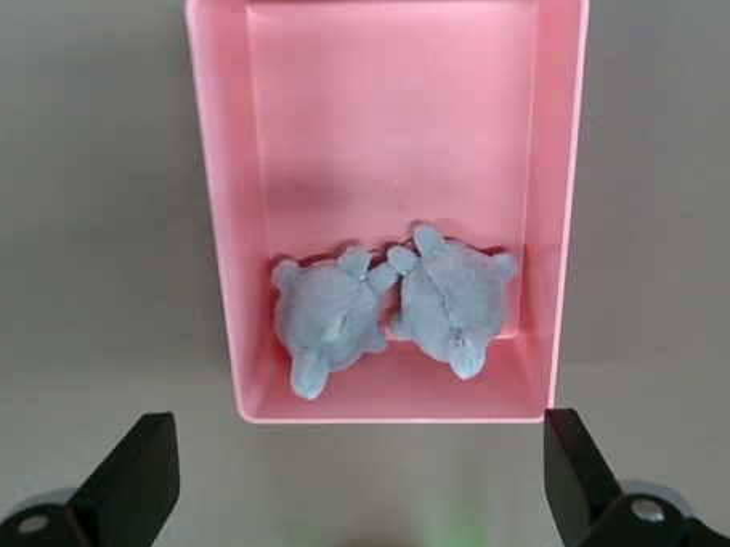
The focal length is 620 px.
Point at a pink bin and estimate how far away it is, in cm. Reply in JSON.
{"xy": [368, 111], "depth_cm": 49.1}
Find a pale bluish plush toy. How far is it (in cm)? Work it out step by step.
Pixel: (453, 287)
Endpoints: (423, 351), (461, 245)
Size in pixels = sqrt((461 - 423)^2 + (351 - 245)^2) = 113 px
Real size: about 8.9 cm
Depth = focal length * real size / size in pixels = 620 * 8.9 / 113 = 48.8 cm
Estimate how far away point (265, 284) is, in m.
0.537
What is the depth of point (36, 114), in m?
0.493
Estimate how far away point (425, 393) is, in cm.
50.4
